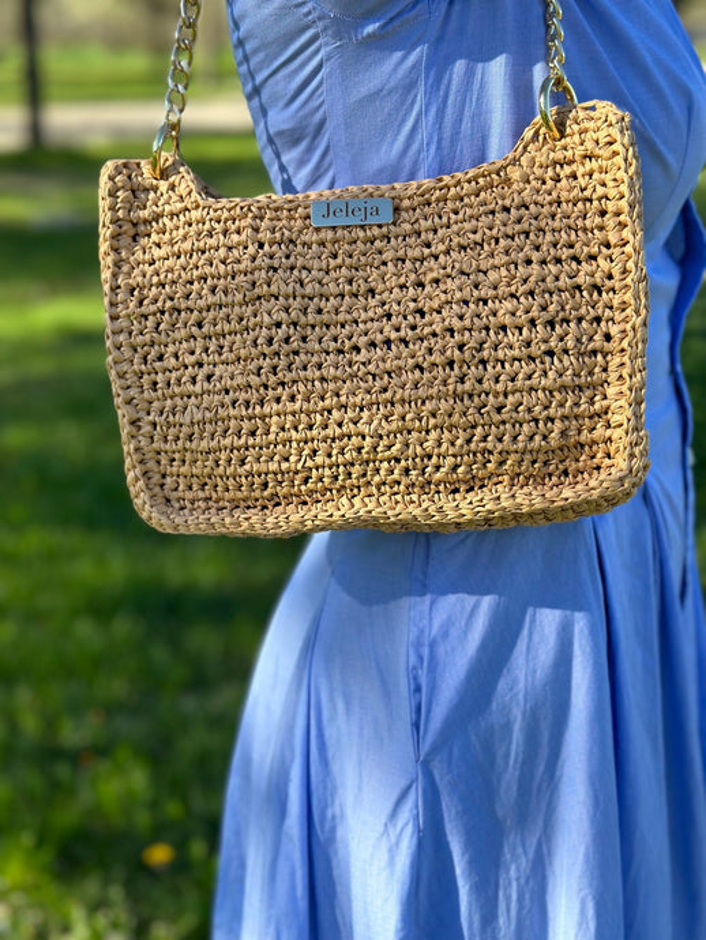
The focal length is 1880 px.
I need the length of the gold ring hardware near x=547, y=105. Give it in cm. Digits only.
3.2

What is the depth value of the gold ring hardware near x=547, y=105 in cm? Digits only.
93.5

